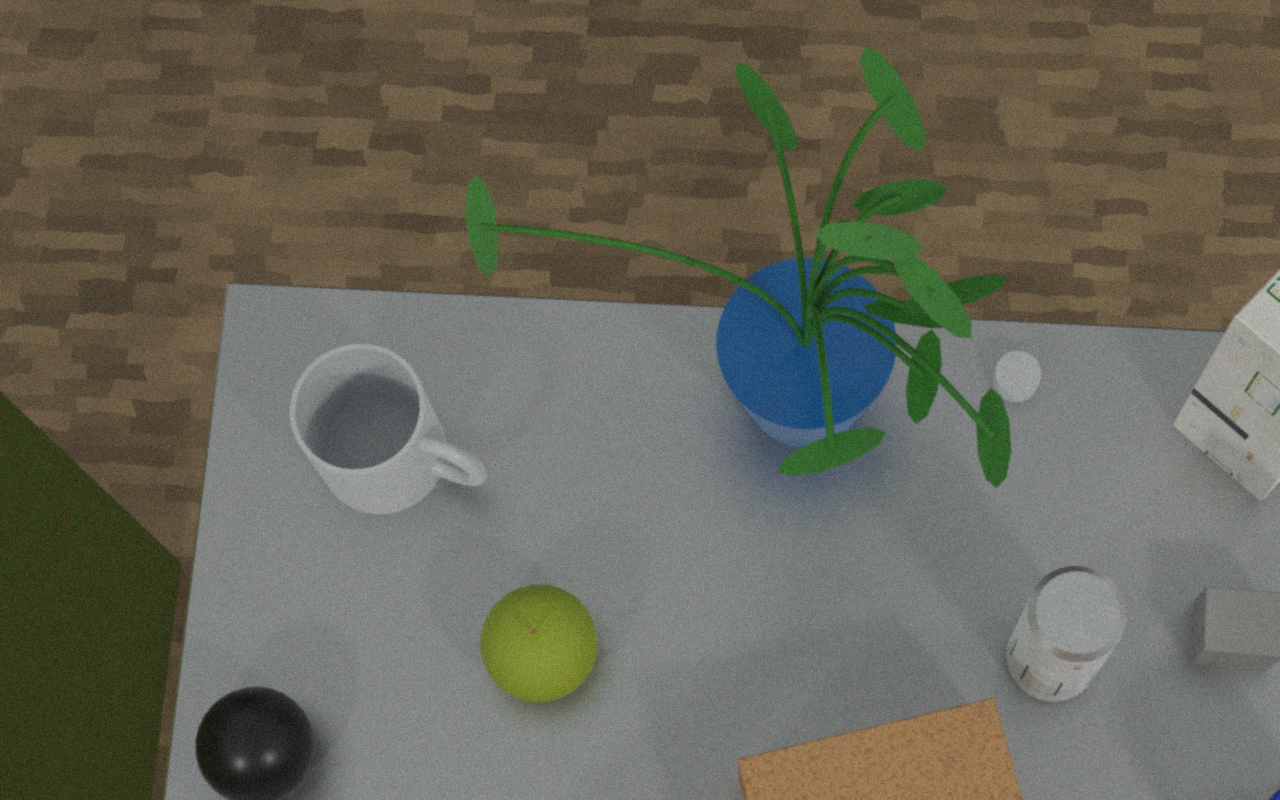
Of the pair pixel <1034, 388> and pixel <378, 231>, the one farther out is pixel <378, 231>.
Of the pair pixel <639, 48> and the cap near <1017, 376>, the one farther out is pixel <639, 48>.
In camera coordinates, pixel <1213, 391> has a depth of 1.38 m.
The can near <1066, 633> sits 1.31 m from the camera.
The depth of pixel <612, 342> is 1.51 m.
